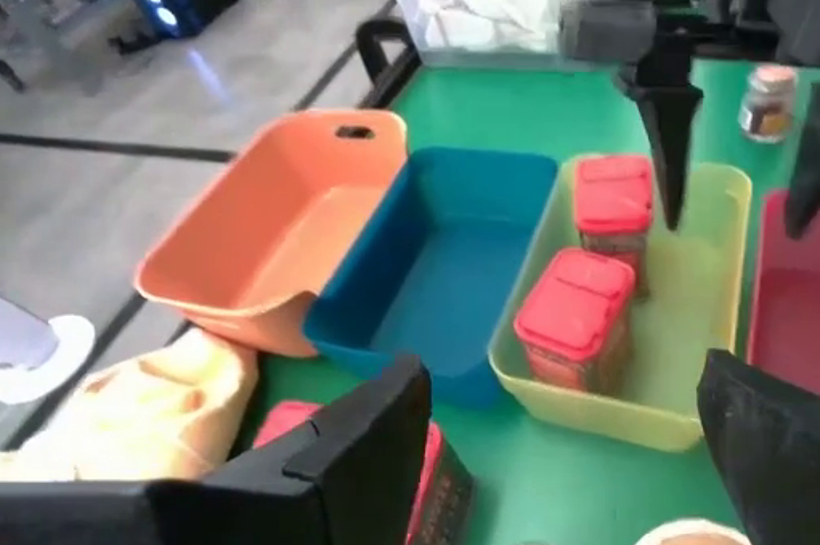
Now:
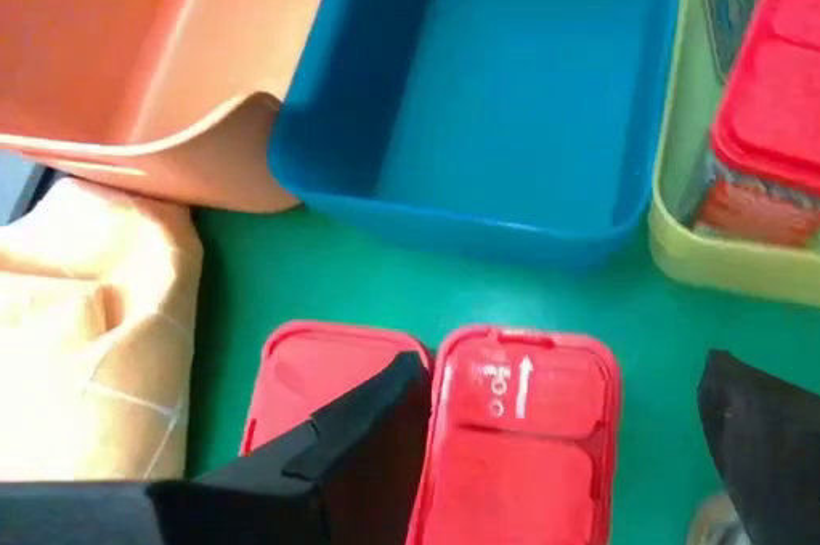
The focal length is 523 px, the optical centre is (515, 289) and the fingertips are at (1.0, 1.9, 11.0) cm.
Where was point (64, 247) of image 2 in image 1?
[183, 365]
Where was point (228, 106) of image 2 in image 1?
[290, 298]
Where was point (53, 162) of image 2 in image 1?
[193, 318]
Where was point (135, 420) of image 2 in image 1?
[191, 467]
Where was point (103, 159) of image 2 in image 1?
[219, 317]
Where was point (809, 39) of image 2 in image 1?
[570, 280]
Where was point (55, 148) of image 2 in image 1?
[196, 309]
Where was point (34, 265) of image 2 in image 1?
[165, 373]
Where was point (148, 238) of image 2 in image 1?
[229, 364]
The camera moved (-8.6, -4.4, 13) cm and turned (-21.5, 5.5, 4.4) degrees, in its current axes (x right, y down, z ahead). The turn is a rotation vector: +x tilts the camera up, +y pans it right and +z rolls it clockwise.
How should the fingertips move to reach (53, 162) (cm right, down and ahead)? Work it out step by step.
In image 1: (193, 318)
Lens distortion: small
Without the rotation = (193, 318) rotated by (21.5, -5.5, -4.4) degrees = (98, 141)
Disparity in x = 98 - 53 = 45 px
Pixels from centre = 98 - 515 = -417 px
Depth = (focal length * move right - pixels from centre * move ahead) / disparity = (523 * (-8.6) - (-417) * 13) / 45 = (-4497.8 - (-5421)) / 45 = 923.2 / 45 = 20.5 cm
Right of the camera ≈ -18.4 cm
Down from the camera ≈ -5.0 cm
Offset = (right, down, depth) - fingertips = (-18.4, -5.0, 20.5) - (1.0, 1.9, 11.0) = (-19.4, -6.9, 9.5) cm
Would the fingertips close on that exact spot? no
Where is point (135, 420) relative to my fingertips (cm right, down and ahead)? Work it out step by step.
In image 1: (191, 467)
Lens distortion: small
Without the rotation = (191, 467) rotated by (21.5, -5.5, -4.4) degrees = (148, 295)
Disparity in y = 295 - 420 = -125 px
Pixels from centre = 295 - 289 = 6 px
Depth = (focal length * move down - pixels from centre * move ahead) / disparity = (523 * (-4.4) - 6 * 13) / (-125) = (-2301.2 - 78) / (-125) = -2379.2 / (-125) = 19.0 cm
Right of the camera ≈ -14.0 cm
Down from the camera ≈ 4.9 cm
Offset = (right, down, depth) - fingertips = (-14.0, 4.9, 19.0) - (1.0, 1.9, 11.0) = (-15.0, 3.0, 8.0) cm
Would the fingertips close on that exact spot? no
